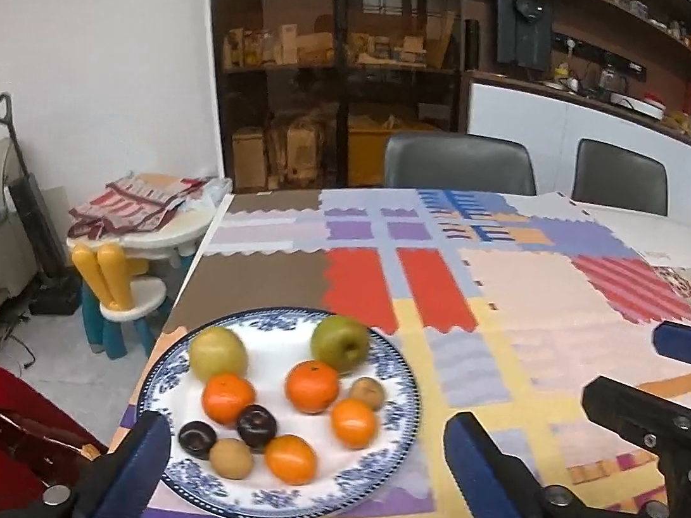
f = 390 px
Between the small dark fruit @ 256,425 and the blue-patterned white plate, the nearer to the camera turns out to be the small dark fruit.
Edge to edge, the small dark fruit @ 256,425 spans 2.7 cm.
